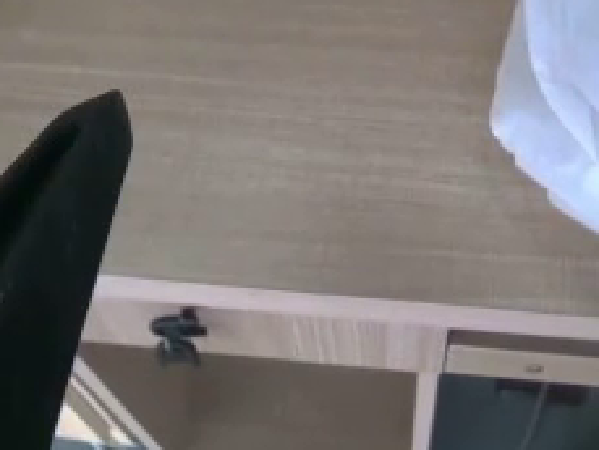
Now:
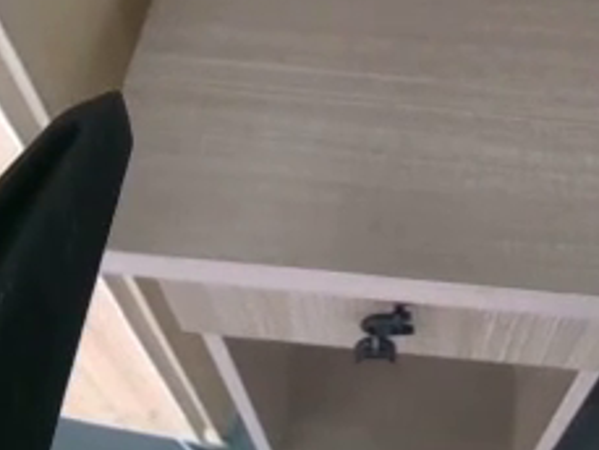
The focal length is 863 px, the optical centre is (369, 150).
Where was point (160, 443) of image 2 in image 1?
[70, 444]
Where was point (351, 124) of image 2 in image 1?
[144, 126]
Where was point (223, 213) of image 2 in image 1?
hidden
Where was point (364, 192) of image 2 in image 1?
[146, 194]
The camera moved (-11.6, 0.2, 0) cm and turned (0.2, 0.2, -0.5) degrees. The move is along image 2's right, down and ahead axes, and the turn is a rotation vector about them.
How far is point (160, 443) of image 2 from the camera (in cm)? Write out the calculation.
Match in image 1: (70, 444)
Lens distortion: small
Corrected for the turn = (70, 444) rotated by (-0.2, -0.2, 0.5) degrees = (64, 445)
Parallax in x = 64 - 160 = -96 px
Pixels from centre = 64 - 369 = -305 px
Depth = (focal length * move right - pixels from centre * move ahead) / parallax = (863 * (-11.6) - (-305) * 0) / (-96) = (-10010.8 - 0) / (-96) = -10010.8 / (-96) = 104.3 cm
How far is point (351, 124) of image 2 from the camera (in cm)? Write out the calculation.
Match in image 1: (144, 126)
Lens distortion: small
Corrected for the turn = (144, 126) rotated by (-0.2, -0.2, 0.5) degrees = (141, 127)
Parallax in x = 141 - 351 = -210 px
Pixels from centre = 141 - 369 = -228 px
Depth = (focal length * move right - pixels from centre * move ahead) / parallax = (863 * (-11.6) - (-228) * 0) / (-210) = (-10010.8 - 0) / (-210) = -10010.8 / (-210) = 47.7 cm
